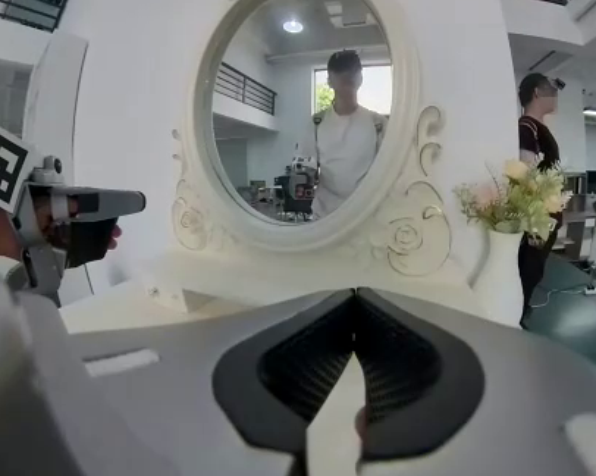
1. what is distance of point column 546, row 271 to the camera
1.595m
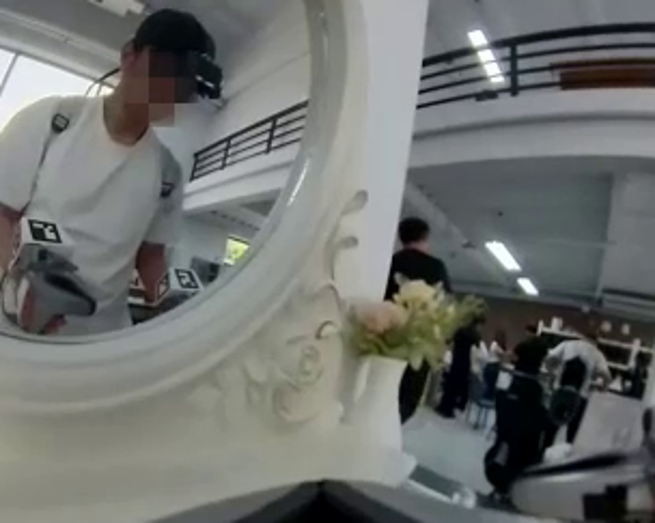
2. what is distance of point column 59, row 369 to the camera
0.179m
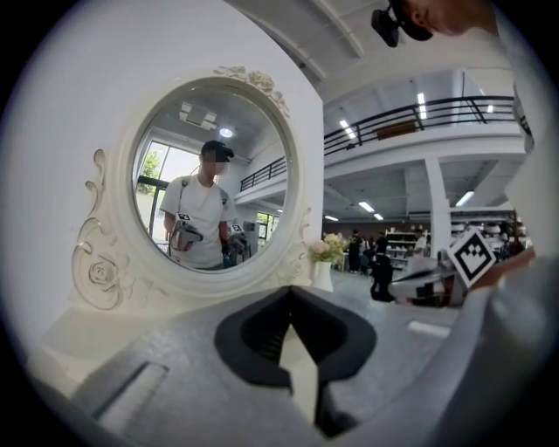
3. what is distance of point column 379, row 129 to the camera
2.083m
